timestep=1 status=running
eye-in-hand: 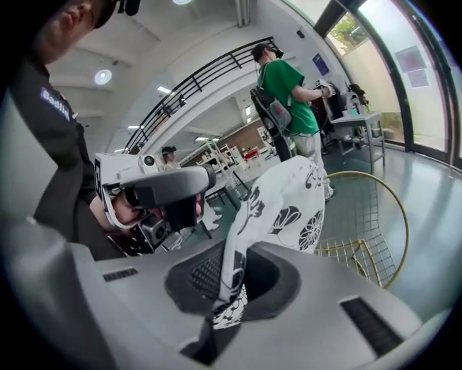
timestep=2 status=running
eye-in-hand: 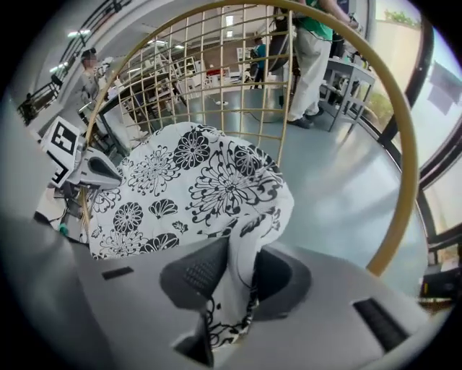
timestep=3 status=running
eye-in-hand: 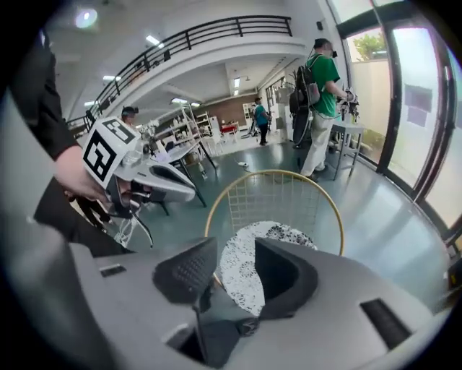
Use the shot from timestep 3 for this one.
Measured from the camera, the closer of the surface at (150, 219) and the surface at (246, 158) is the surface at (150, 219).
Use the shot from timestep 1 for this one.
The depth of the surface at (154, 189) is 0.10 m.
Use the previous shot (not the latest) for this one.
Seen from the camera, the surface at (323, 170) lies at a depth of 0.70 m.
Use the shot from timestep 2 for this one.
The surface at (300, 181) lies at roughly 0.69 m from the camera.
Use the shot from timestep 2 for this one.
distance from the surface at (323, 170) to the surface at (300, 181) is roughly 0.24 m
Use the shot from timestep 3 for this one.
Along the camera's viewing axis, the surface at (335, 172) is 1.16 m out.
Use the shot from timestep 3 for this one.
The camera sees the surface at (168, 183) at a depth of 0.16 m.
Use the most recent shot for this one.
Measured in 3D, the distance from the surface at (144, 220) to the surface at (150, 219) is 0.17 m.
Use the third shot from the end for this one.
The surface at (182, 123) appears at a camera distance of 2.80 m.
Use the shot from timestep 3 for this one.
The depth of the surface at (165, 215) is 1.50 m.
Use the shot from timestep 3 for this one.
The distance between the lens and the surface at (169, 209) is 1.57 m.
